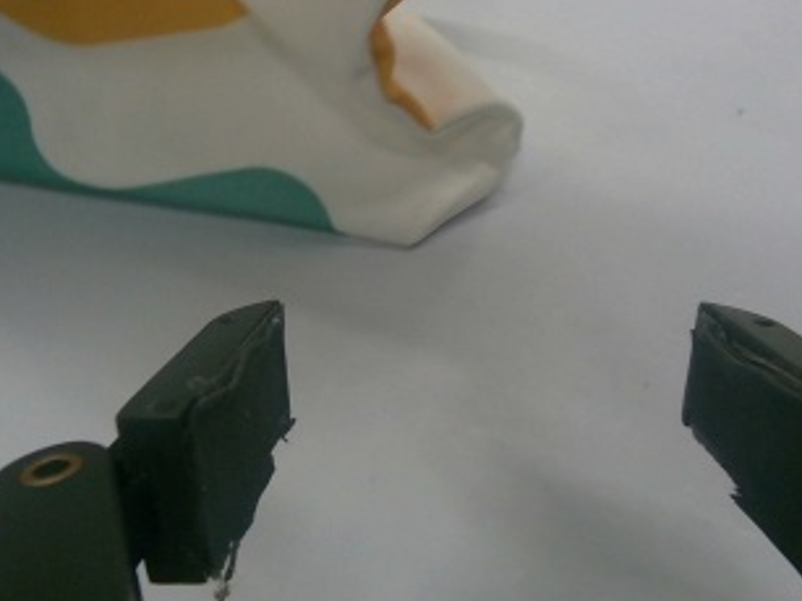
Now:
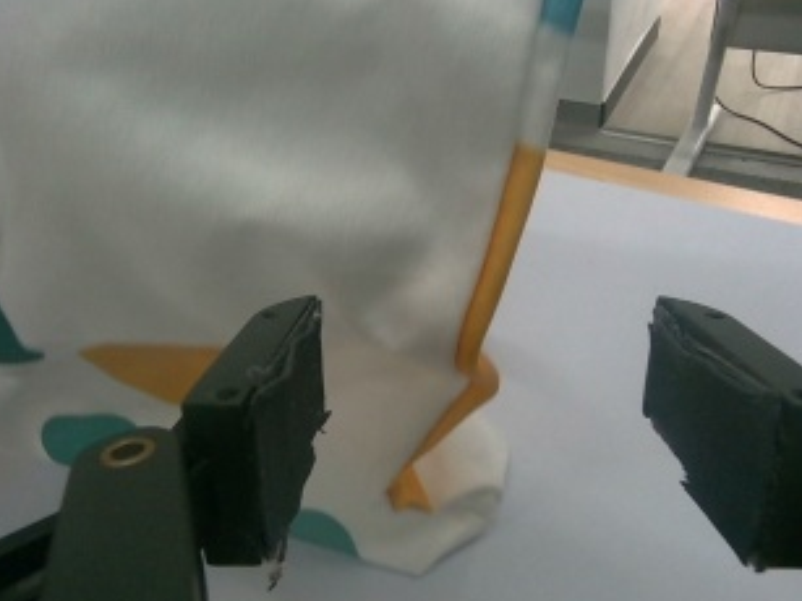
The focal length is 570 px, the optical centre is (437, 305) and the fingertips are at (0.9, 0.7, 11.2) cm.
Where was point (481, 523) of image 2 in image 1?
[494, 176]
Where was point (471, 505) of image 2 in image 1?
[480, 150]
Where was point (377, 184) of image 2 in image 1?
out of view
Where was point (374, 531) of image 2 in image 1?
[351, 195]
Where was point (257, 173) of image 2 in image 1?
out of view
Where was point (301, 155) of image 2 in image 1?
out of view
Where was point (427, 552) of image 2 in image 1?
[421, 217]
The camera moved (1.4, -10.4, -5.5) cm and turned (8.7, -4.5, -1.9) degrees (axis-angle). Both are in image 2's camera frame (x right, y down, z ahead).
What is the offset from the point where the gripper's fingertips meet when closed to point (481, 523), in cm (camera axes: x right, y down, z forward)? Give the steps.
Match in image 1: (494, 176)
Lens distortion: small
Corrected for the turn = (494, 176) rotated by (-8.7, 4.5, 1.9) degrees = (541, 266)
Disparity in y = 266 - 523 = -257 px
Pixels from centre = 266 - 305 = -39 px
Depth = (focal length * move down - pixels from centre * move ahead) / disparity = (570 * (-10.4) - (-39) * (-5.5)) / (-257) = (-5928 - 214.5) / (-257) = -6142.5 / (-257) = 23.9 cm
Right of the camera = (x - centre x) * depth / focal length = (481 - 437) * 23.9 / 570 = 1.8 cm
Down from the camera = (y - centre y) * depth / focal length = (523 - 305) * 23.9 / 570 = 9.1 cm
Offset = (right, down, depth) - fingertips = (1.8, 9.1, 23.9) - (0.9, 0.7, 11.2) = (0.9, 8.4, 12.7) cm
Is that point where the fingertips would close? no
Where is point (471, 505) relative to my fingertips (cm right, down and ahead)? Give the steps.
Match in image 1: (480, 150)
Lens distortion: small
Corrected for the turn = (480, 150) rotated by (-8.7, 4.5, 1.9) degrees = (527, 241)
Disparity in y = 241 - 505 = -264 px
Pixels from centre = 241 - 305 = -64 px
Depth = (focal length * move down - pixels from centre * move ahead) / disparity = (570 * (-10.4) - (-64) * (-5.5)) / (-264) = (-5928 - 352) / (-264) = -6280 / (-264) = 23.8 cm
Right of the camera = (x - centre x) * depth / focal length = (471 - 437) * 23.8 / 570 = 1.4 cm
Down from the camera = (y - centre y) * depth / focal length = (505 - 305) * 23.8 / 570 = 8.4 cm
Offset = (right, down, depth) - fingertips = (1.4, 8.4, 23.8) - (0.9, 0.7, 11.2) = (0.5, 7.7, 12.6) cm
Is that point where the fingertips would close? no
